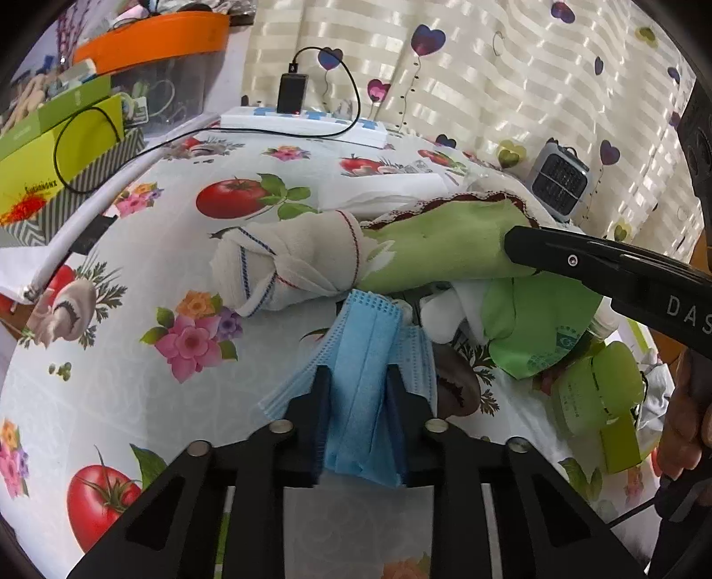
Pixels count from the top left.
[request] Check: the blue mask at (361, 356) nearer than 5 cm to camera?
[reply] No.
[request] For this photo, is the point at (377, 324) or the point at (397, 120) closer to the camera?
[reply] The point at (377, 324).
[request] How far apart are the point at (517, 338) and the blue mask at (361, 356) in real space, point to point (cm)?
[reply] Approximately 10.4 cm.
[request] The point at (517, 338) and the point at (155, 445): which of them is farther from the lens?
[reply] The point at (517, 338).
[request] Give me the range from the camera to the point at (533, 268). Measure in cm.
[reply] Approximately 12.4 cm.
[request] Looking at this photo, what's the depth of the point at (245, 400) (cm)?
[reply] Approximately 11.6 cm.
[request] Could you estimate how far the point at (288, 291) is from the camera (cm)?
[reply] Approximately 12.6 cm.
